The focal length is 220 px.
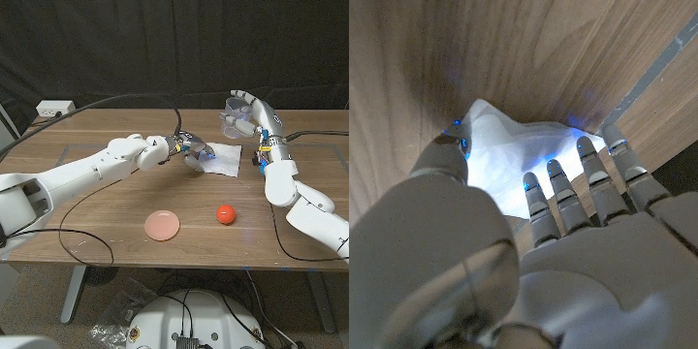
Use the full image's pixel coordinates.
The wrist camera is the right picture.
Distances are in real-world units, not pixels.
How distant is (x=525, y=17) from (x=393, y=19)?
52mm

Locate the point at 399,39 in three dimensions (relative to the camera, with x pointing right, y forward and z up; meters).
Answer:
(-0.049, 0.097, 0.050)

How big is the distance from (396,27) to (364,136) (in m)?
0.061

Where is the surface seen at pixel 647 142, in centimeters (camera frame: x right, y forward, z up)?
(15.5, 25.1, 3.7)

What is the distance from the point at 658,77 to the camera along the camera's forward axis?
0.524 feet

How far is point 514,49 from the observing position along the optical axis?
11.2 centimetres

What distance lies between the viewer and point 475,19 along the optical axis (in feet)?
0.319

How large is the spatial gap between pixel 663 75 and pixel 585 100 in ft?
0.224

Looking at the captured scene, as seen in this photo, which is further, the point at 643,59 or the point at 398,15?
the point at 643,59

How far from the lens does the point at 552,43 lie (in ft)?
0.374

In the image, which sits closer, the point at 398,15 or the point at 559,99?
the point at 398,15

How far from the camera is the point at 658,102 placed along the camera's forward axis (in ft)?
0.615

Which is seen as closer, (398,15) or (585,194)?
(398,15)

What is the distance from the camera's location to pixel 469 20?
9.7 centimetres

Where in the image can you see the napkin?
(511, 160)

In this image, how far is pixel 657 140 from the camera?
0.845 ft

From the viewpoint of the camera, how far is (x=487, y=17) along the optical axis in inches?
3.86
